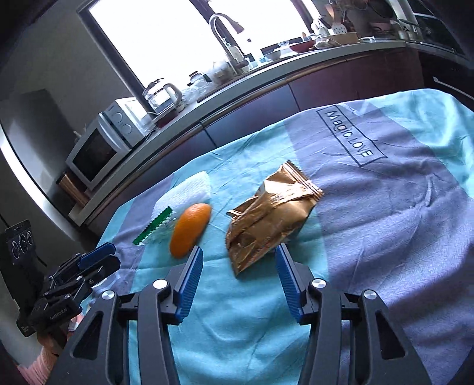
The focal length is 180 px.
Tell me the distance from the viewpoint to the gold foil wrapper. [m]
0.146 meters.
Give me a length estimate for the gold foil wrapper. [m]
0.100 meters.
